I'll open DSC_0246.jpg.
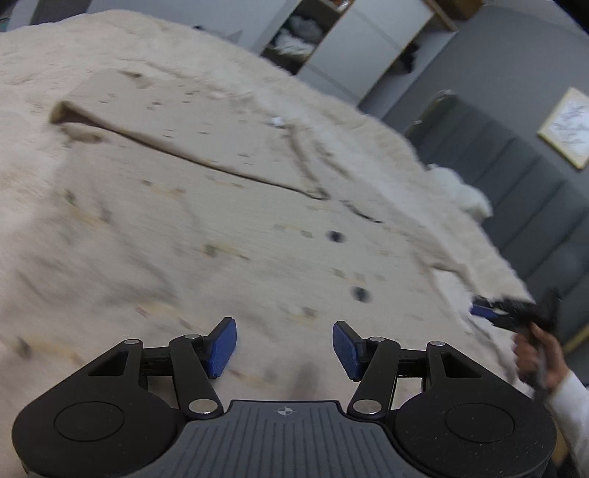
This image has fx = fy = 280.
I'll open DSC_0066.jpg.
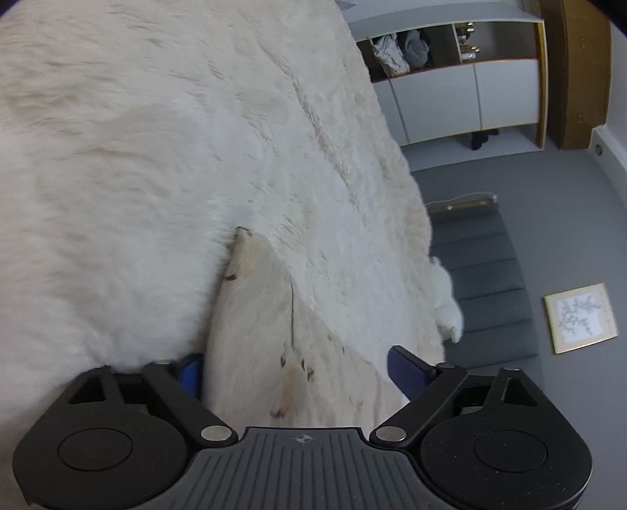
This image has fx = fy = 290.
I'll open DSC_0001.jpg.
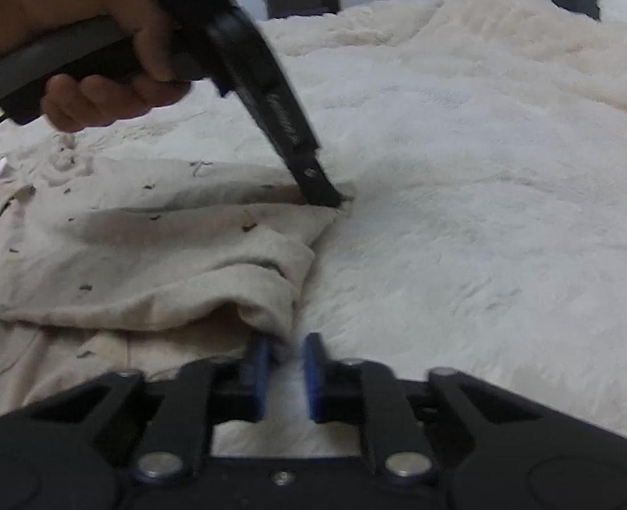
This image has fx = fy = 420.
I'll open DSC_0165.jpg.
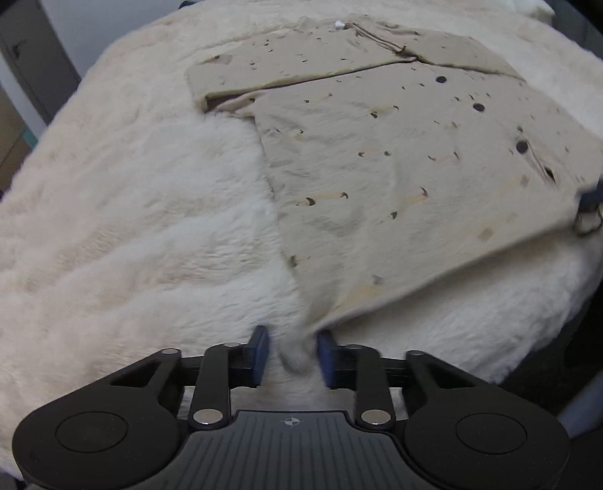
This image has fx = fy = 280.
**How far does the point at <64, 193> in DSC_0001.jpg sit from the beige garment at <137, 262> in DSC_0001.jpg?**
About 15.3cm.

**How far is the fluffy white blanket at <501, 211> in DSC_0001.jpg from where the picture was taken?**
It's roughly 22.2cm from the lens.

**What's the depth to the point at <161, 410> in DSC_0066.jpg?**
About 6.9cm from the camera.

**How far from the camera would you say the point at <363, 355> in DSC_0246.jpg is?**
I'd say 10.4cm.

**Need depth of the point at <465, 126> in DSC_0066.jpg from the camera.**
About 165.0cm from the camera.

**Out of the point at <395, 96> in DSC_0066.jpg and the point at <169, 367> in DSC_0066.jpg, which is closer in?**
Going with the point at <169, 367> in DSC_0066.jpg.

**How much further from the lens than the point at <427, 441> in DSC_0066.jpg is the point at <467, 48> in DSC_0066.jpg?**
Roughly 115.0cm farther from the camera.

